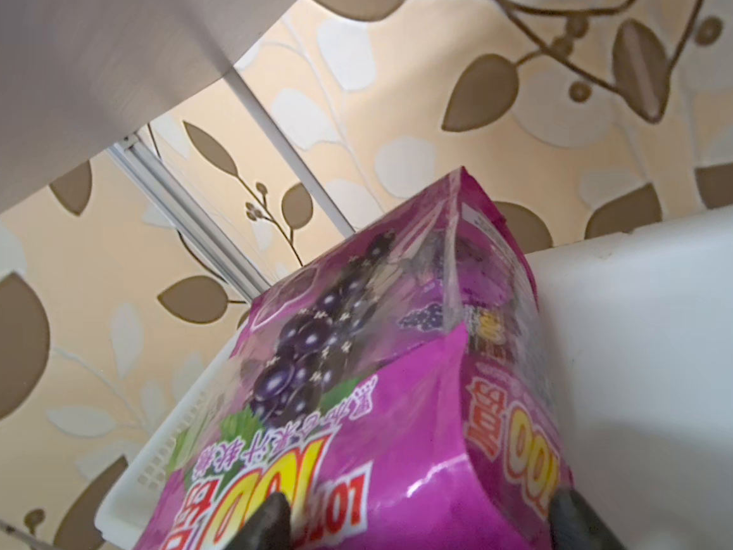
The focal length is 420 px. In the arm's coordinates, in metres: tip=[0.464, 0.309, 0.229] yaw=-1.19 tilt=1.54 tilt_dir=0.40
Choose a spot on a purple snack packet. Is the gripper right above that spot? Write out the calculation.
Purple snack packet: at (359, 395)
Spot straight below the gripper: (418, 514)
Gap right in the picture ≈ -0.008 m
Gap up in the picture ≈ 0.025 m
Picture right, in the arm's axes = (cos(yaw), sin(yaw)) = (cos(-1.19), sin(-1.19)) = (0.372, -0.928)
Picture up, in the arm's axes = (-sin(yaw), cos(yaw)) = (0.928, 0.372)
Move = gap right · picture right + gap up · picture up = -0.008 · (0.372, -0.928) + 0.025 · (0.928, 0.372) = (0.020, 0.017) m
New position = tip + move = (0.464, 0.309) + (0.020, 0.017) = (0.484, 0.326) m
Length of the move = √(0.020² + 0.017²) = 0.026 m
Lined up (within 0.02 m)? 0.026 ≥ 0.02, so no
